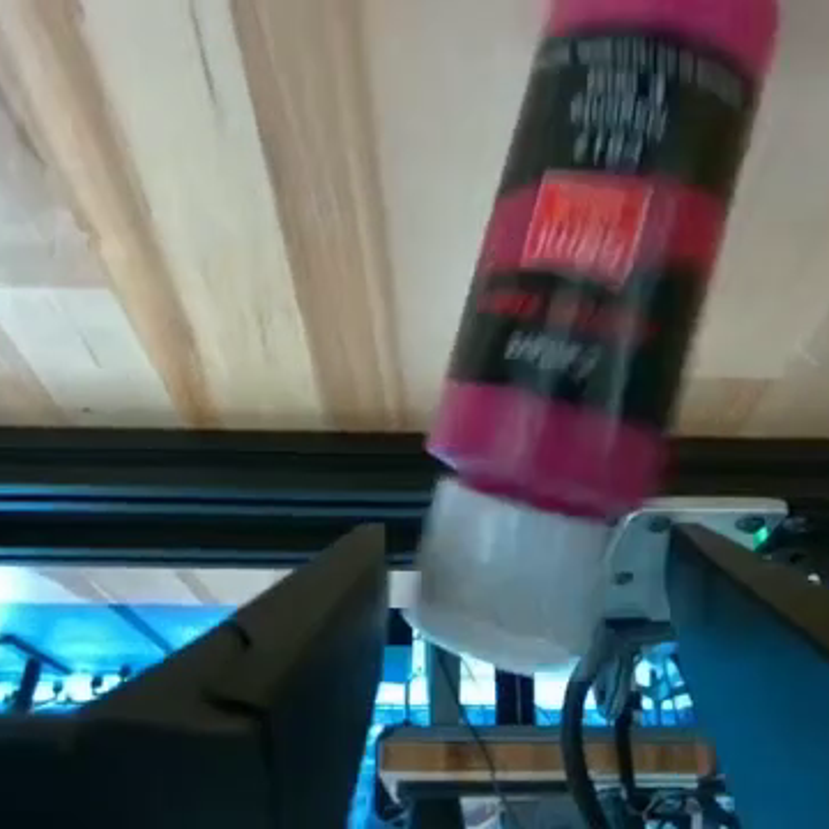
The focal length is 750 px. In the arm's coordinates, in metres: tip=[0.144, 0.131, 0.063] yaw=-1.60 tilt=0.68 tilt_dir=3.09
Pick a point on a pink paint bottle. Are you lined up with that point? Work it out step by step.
Pink paint bottle: pixel (546, 436)
Where the gripper would land, going straight down: (533, 551)
Offset right in the image ≈ 0.001 m
Offset up in the image ≈ 0.018 m
Image right, in the arm's axes = (cos(yaw), sin(yaw)) = (cos(-1.60), sin(-1.60)) = (-0.029, -1.000)
Image up, in the arm's axes = (-sin(yaw), cos(yaw)) = (1.000, -0.029)
Move = offset right × image right + offset up × image up = 0.001 × (-0.029, -1.000) + 0.018 × (1.000, -0.029) = (0.018, -0.002) m
Target = tip + move = (0.144, 0.131) + (0.018, -0.002) = (0.162, 0.129) m
Distance to move = √(0.018² + (-0.002)²) = 0.018 m
Lined up (within 0.02 m)? 0.018 < 0.02, so yes
